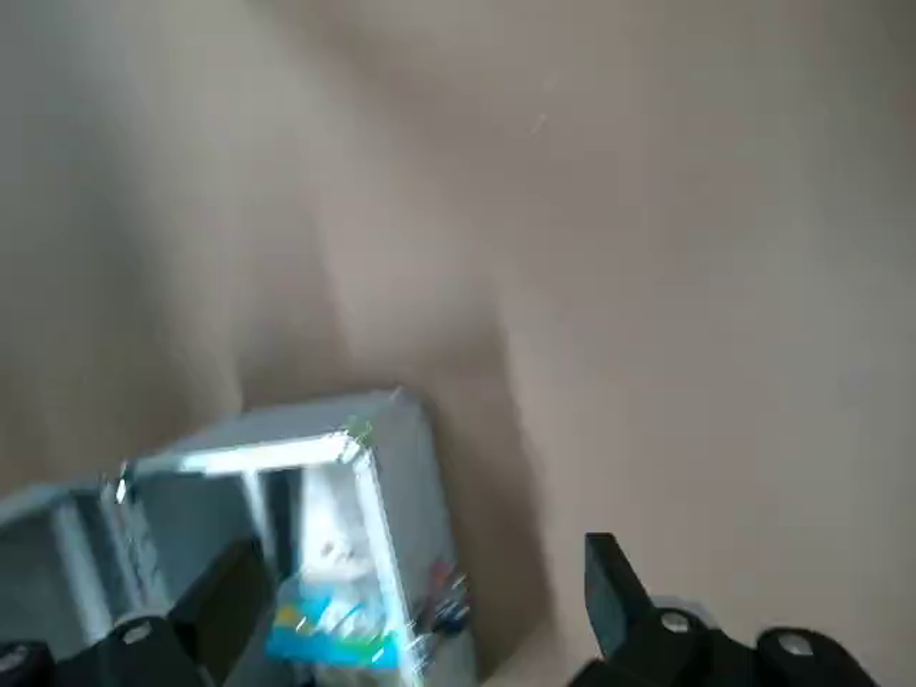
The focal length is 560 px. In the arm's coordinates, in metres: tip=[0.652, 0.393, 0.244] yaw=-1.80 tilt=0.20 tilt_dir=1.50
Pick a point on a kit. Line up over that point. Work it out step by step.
Kit: pixel (402, 471)
Going straight down, the gripper lands at: (516, 375)
Gap right in the picture ~ -0.060 m
Gap up in the picture ~ -0.047 m
Picture right, in the arm's axes = (cos(yaw), sin(yaw)) = (cos(-1.80), sin(-1.80)) = (-0.227, -0.974)
Picture up, in the arm's axes = (-sin(yaw), cos(yaw)) = (0.974, -0.227)
Move = gap right * picture right + gap up * picture up = -0.060 * (-0.227, -0.974) + (-0.047) * (0.974, -0.227) = (-0.032, 0.069) m
Target = tip + move = (0.652, 0.393) + (-0.032, 0.069) = (0.620, 0.462) m
Length of the move = sqrt((-0.032)**2 + 0.069**2) = 0.076 m
Lined up to begin with (within 0.02 m)? 0.076 >= 0.02, so no
